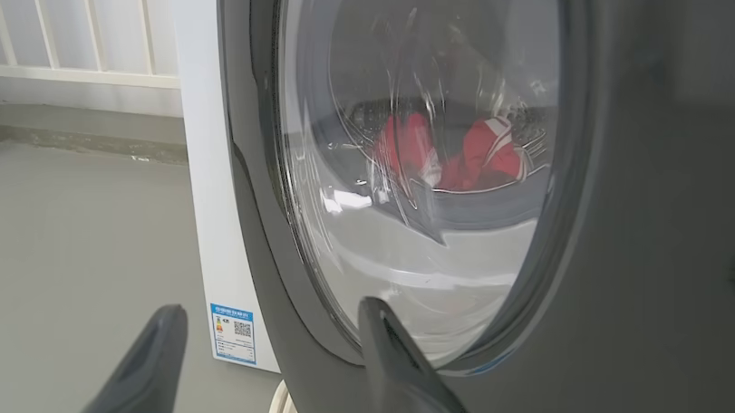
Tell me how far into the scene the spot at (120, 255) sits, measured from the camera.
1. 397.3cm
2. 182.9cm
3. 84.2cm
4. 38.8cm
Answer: 3
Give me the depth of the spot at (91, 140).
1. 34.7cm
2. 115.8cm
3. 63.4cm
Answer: 2
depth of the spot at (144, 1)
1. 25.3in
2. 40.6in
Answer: 2
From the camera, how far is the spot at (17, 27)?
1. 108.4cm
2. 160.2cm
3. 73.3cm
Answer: 1
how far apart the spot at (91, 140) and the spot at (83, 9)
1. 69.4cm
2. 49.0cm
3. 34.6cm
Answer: 3
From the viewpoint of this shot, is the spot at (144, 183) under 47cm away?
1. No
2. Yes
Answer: 1
